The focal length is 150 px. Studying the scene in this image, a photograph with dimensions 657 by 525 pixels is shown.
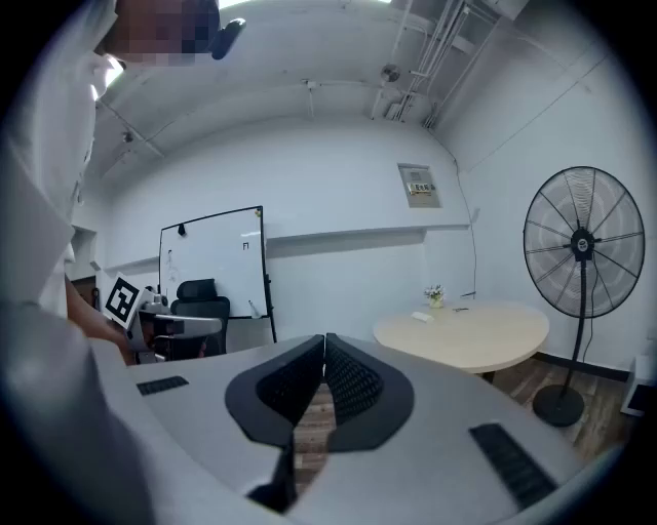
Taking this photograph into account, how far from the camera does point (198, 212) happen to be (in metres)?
1.329

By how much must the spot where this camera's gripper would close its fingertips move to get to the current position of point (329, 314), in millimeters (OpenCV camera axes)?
(-8, 467, 1319)

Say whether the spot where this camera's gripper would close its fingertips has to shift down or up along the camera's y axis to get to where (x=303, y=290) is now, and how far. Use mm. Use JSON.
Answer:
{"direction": "down", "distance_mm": 241}

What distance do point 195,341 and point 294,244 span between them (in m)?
1.323

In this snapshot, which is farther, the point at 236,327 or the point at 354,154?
the point at 354,154

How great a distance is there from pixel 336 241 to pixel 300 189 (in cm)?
61.8

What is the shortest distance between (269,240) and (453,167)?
7.996ft

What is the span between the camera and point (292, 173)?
4.671ft

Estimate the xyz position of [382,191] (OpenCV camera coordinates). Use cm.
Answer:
(52.2, -68.9, 144.8)

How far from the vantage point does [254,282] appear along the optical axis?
45.30 inches

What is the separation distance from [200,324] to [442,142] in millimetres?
2896

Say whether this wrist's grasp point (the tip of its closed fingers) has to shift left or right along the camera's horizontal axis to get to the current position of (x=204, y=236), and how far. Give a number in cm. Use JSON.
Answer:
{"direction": "left", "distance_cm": 112.6}

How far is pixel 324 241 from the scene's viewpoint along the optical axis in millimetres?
1500

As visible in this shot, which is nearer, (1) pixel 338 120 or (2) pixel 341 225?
(2) pixel 341 225

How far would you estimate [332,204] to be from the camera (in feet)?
4.593

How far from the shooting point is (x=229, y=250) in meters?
1.168

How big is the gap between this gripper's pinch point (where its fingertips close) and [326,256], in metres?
1.381

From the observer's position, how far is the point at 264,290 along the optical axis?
1149 mm

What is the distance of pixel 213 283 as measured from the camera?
1081 millimetres

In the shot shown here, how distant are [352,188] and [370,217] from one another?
0.347 m

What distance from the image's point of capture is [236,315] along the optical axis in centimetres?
110.9

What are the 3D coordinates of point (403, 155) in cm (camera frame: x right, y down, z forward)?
(86.6, -123.4, 153.4)

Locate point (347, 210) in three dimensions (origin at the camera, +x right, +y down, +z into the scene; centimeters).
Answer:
(15.7, -45.4, 139.9)

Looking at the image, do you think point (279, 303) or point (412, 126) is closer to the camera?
point (279, 303)

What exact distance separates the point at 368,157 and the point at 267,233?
132.7 cm
